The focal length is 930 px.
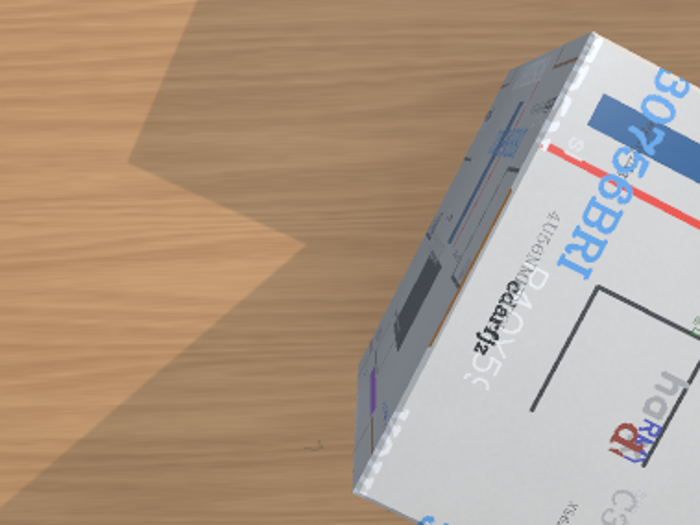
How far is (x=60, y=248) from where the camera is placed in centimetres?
22.0

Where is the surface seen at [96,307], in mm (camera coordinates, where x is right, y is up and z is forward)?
(-59, -11, 221)

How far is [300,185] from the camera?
0.217 m

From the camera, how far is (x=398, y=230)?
8.57 inches

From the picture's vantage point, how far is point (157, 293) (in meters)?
0.221

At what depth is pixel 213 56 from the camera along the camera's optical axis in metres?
0.213

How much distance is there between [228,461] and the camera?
22.6 cm

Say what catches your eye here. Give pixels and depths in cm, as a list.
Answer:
- box (649, 348): 13.7 cm

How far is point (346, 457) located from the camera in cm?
22.5

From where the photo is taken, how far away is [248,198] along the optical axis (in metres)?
0.217
